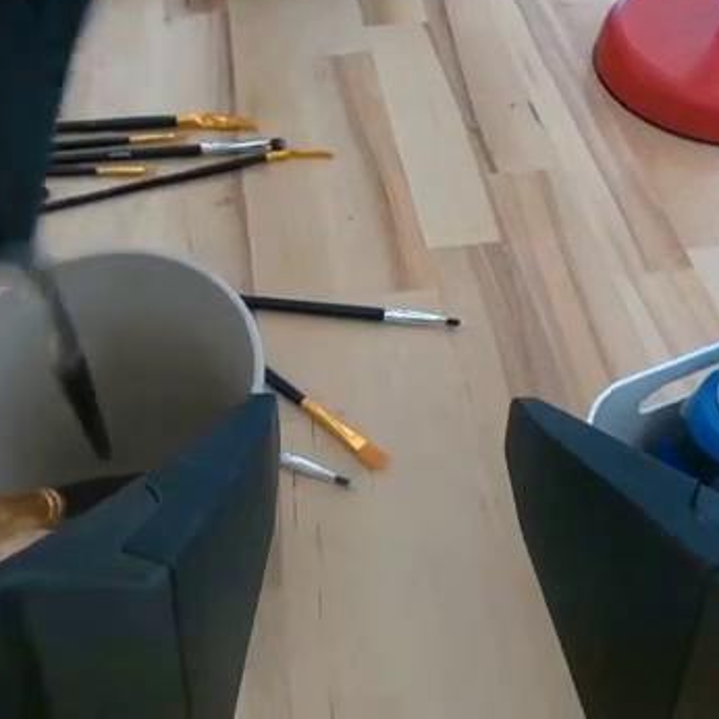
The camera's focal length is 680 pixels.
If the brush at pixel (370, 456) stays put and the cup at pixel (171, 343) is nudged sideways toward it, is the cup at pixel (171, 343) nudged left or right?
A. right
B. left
A
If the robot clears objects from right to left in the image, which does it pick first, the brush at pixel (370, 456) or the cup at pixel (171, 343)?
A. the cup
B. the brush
B
